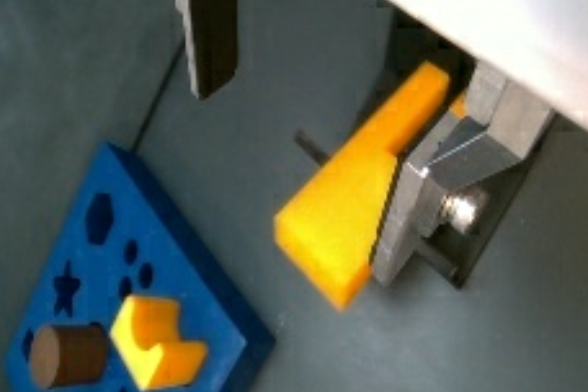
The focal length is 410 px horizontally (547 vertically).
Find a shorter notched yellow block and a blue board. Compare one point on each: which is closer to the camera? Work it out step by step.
Shorter notched yellow block: pixel (145, 331), depth ≈ 30.4 cm
Blue board: pixel (122, 235), depth ≈ 37.9 cm
Depths: 30.4 < 37.9
Closer: shorter notched yellow block
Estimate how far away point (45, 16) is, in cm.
39.8
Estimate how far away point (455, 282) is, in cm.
25.0
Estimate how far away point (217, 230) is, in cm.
38.9
